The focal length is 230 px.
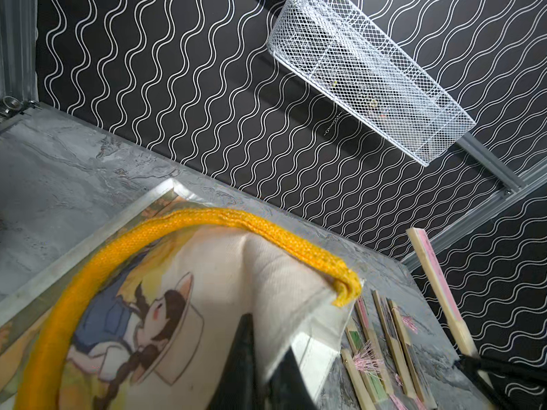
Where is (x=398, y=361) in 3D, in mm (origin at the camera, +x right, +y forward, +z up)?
(260, 504, -306)

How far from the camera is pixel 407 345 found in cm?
55.4

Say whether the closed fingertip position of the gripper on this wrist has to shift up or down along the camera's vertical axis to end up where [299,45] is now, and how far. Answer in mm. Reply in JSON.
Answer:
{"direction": "up", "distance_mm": 261}

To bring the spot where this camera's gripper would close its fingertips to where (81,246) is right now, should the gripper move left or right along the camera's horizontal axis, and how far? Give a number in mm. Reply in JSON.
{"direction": "left", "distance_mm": 259}

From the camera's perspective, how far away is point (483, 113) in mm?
542

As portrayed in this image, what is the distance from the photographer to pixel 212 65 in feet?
1.418

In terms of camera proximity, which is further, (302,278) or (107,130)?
(107,130)

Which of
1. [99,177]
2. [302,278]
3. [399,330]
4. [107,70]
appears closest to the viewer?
[302,278]

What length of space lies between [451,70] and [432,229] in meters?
0.463

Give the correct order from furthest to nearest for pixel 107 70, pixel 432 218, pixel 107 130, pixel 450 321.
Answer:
pixel 432 218
pixel 107 130
pixel 107 70
pixel 450 321

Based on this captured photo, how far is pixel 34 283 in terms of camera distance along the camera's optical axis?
0.831 feet

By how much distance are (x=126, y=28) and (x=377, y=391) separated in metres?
0.746

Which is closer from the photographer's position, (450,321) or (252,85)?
(450,321)

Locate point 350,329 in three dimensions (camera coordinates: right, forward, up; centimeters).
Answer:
(15.6, 48.8, -23.8)

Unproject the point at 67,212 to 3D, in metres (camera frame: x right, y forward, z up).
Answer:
(-0.299, 0.320, -0.010)

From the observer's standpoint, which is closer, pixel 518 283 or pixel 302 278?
pixel 302 278

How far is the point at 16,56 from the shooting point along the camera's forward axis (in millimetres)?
363

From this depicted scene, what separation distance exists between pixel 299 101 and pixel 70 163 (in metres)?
0.441

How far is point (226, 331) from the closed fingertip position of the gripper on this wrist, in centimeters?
2.1

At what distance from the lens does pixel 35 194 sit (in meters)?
0.309

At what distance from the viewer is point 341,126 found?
0.538 metres

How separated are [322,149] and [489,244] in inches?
22.06

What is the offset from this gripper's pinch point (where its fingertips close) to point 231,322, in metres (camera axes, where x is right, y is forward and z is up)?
(-0.015, 0.009, -0.004)

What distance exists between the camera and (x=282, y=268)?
100mm

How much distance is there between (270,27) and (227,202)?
0.341m

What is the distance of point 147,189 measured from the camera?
42.7 centimetres

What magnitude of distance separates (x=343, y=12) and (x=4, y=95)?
0.585 m
